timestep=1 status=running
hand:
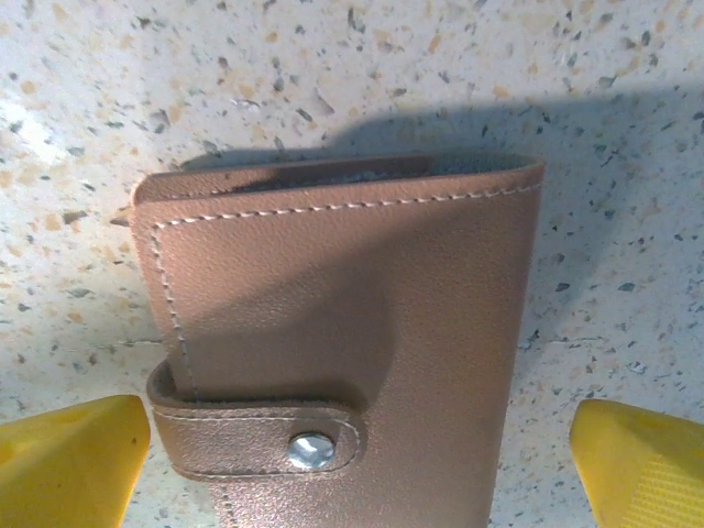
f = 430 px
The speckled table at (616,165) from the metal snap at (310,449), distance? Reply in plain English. They're about 0.090 meters apart.
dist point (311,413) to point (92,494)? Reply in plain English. roughly 0.042 meters
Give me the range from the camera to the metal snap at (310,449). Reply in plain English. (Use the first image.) Estimated at 0.081 meters.
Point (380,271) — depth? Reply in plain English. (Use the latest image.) 0.071 meters, roughly.
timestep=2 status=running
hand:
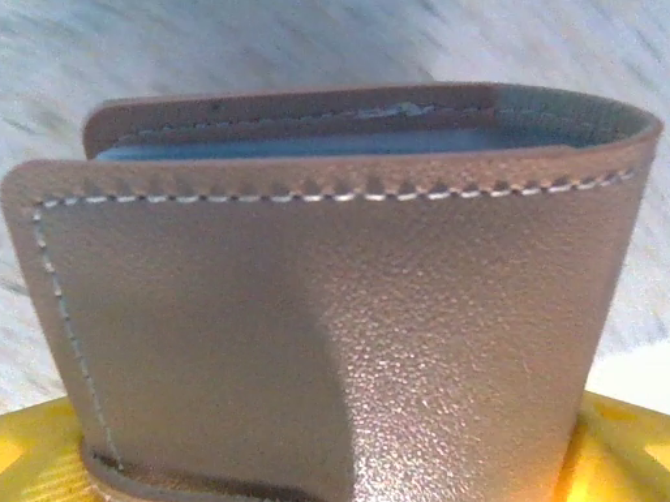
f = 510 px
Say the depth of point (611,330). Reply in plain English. It's 0.136 meters away.
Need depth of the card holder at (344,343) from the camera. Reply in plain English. Its depth is about 0.061 meters.
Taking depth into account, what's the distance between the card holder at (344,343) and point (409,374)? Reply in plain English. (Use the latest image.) My estimate is 0.009 meters.
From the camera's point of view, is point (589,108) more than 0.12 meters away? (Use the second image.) nope
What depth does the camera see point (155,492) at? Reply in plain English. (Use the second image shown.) Looks like 0.073 meters.
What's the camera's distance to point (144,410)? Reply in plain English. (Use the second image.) Around 0.068 meters.
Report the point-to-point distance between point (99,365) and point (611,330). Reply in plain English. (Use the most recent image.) I get 0.126 meters.
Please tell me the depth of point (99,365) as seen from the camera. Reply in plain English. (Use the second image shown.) Depth: 0.064 meters.
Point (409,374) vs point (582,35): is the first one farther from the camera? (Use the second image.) nope
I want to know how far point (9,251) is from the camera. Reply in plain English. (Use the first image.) Point (9,251) sits about 0.087 meters away.
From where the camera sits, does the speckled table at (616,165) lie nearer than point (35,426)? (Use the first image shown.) nope
